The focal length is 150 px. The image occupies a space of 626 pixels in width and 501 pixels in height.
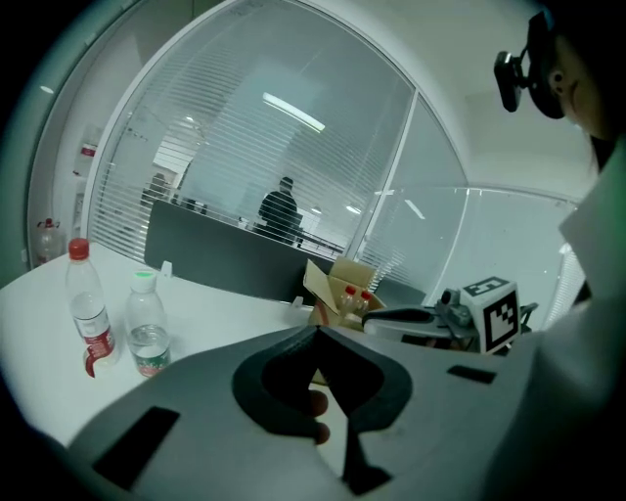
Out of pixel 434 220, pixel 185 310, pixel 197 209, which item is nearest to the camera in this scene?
pixel 185 310

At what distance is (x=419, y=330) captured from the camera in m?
0.13

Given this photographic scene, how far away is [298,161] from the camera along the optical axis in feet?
1.81

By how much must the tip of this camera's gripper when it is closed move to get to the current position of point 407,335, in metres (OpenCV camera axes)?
(0.094, 0.040, 0.026)

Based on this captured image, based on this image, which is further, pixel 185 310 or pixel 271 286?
pixel 271 286

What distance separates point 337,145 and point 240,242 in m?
0.58

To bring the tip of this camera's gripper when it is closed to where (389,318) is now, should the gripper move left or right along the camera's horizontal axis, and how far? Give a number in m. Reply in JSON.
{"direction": "right", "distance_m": 0.102}

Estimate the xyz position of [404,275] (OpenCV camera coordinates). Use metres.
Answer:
(0.652, 0.174, 0.980)

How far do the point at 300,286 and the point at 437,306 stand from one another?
526 millimetres

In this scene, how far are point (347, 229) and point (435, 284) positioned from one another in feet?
4.41

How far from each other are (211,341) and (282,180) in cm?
58.8

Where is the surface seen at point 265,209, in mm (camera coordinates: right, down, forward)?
(-200, -168, 562)

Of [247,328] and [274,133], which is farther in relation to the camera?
[274,133]

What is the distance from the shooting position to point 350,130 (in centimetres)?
57.2

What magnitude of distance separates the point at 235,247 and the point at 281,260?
17.8cm

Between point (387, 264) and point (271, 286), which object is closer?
point (271, 286)

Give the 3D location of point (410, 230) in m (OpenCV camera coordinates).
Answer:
(0.633, -0.142, 0.882)

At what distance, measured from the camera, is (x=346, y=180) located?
2.106 feet

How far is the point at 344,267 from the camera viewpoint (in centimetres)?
56.5

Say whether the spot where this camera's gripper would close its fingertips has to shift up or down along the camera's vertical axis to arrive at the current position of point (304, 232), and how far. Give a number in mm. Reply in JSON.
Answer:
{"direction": "up", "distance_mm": 138}

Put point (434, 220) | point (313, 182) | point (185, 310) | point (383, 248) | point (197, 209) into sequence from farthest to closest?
point (434, 220), point (383, 248), point (313, 182), point (197, 209), point (185, 310)

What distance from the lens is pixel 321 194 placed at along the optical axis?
0.62m

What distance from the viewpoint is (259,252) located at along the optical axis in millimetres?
524

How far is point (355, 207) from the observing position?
70.1cm

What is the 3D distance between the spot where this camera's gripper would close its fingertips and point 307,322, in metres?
0.51

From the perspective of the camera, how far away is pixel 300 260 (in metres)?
0.60

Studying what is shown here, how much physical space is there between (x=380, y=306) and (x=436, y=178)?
112.6 centimetres
